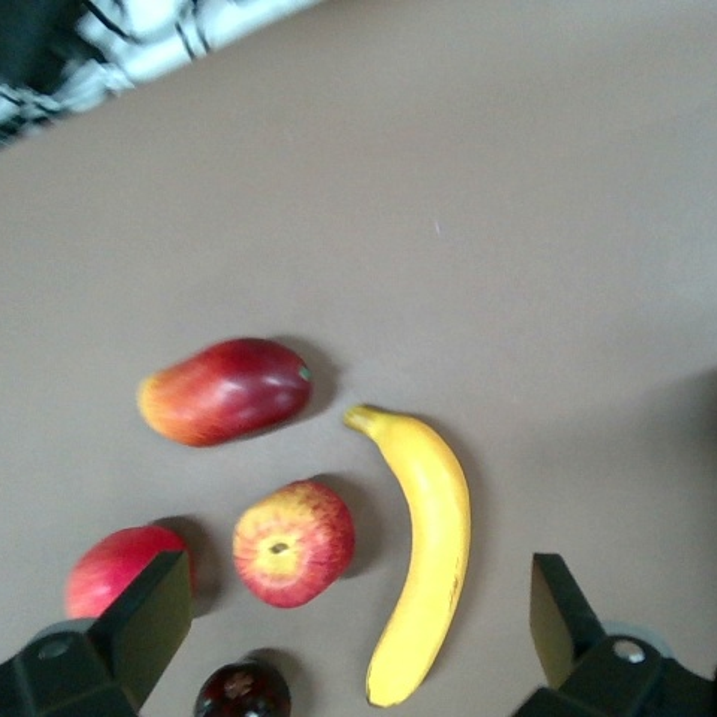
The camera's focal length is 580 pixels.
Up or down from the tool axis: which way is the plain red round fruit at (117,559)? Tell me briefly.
It's down in the gripper's frame.
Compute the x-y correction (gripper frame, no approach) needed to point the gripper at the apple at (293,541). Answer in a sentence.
The gripper should go 5.0 cm to the left and 5.6 cm down.
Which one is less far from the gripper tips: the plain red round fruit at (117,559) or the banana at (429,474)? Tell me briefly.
The banana is closer.
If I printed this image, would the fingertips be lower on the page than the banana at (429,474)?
Yes.
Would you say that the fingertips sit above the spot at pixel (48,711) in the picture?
Yes.
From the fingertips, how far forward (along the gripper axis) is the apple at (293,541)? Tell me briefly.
It's 17.0 cm.
